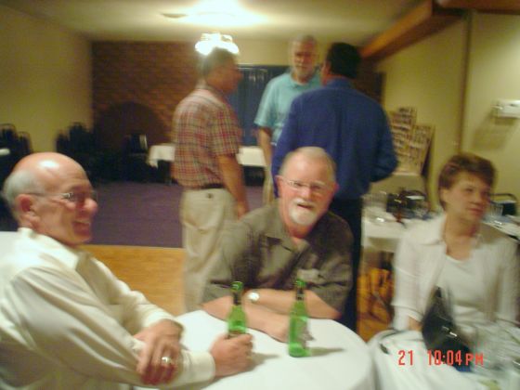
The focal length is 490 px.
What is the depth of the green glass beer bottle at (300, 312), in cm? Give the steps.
Opposite edges: (300, 278), (298, 357)
Real span ≈ 21.4 cm
Span in pixels = √((300 − 298)² + (357 − 278)²) = 79 px
Distance from the camera = focal length × real span ÷ span in pixels = 490 × 21.4 ÷ 79 = 132.7 cm
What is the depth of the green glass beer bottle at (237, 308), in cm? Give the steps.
Opposite edges: (237, 281), (237, 335)
Real span ≈ 15.0 cm
Span in pixels = 335 − 281 = 54 px
Distance from the camera = focal length × real span ÷ span in pixels = 490 × 15.0 ÷ 54 = 136.1 cm
